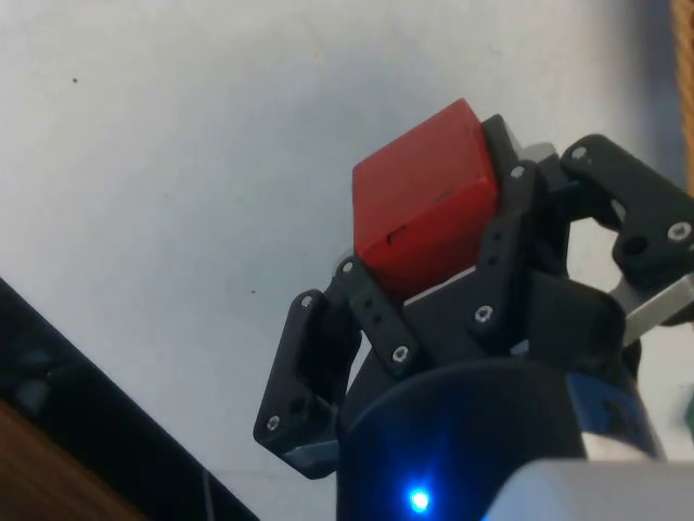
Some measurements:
<question>Would the spot at <217, 193> be more than 0.3 m from the camera in this shot?</question>
<answer>yes</answer>
<question>Could you work out the distance between the spot at <179, 27> and the spot at <217, 193>? [meters]</question>
<answer>roughly 0.109 m</answer>
<question>Farther one, the spot at <277, 229> or the spot at <179, 27>?</question>
<answer>the spot at <277, 229></answer>
<question>Distance between the spot at <306, 502> and the spot at <277, 229> please
[meters]</question>
<answer>roughly 0.388 m</answer>
<question>I need to know which is nearer the camera, the spot at <306, 502> or the spot at <296, 71>.</question>
<answer>the spot at <296, 71></answer>
<question>how far away is the spot at <259, 131> from the camera in this shot
[meters]</question>
<answer>roughly 0.390 m</answer>
